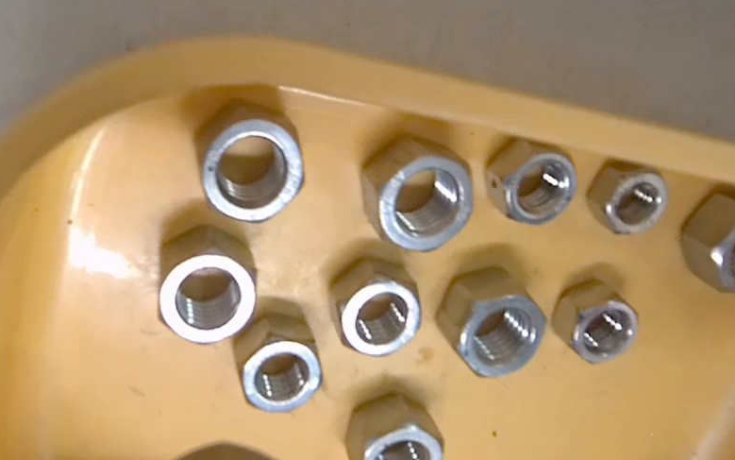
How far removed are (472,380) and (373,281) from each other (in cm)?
5.3

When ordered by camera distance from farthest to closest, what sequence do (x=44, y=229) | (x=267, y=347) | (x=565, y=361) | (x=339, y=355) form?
(x=565, y=361) → (x=339, y=355) → (x=267, y=347) → (x=44, y=229)

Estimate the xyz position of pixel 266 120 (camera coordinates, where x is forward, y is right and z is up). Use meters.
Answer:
(0.142, -0.024, 0.024)

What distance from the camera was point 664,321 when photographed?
21.3 cm

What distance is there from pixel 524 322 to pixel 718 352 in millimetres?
76

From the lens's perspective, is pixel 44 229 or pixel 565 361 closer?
pixel 44 229

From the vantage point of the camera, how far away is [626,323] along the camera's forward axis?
7.74 inches

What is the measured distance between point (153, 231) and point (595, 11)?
120 mm

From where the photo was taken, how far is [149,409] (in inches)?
6.76

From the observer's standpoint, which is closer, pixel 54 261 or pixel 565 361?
pixel 54 261

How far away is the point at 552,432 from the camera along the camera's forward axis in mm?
220

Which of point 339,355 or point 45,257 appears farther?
point 339,355

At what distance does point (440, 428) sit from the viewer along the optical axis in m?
0.205

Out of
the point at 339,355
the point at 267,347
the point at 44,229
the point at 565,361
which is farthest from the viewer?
the point at 565,361

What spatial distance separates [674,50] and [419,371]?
104mm

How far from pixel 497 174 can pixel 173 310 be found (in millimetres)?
87

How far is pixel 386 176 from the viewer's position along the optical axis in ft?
0.510

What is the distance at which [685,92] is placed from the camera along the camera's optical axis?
0.605ft

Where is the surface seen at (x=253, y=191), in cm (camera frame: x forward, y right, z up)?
(15.1, -2.8, 0.9)

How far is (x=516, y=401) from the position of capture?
21.0cm

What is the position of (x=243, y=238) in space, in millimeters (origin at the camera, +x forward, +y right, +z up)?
(160, -32, -2)

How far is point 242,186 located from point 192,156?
14 mm

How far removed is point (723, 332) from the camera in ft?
0.731
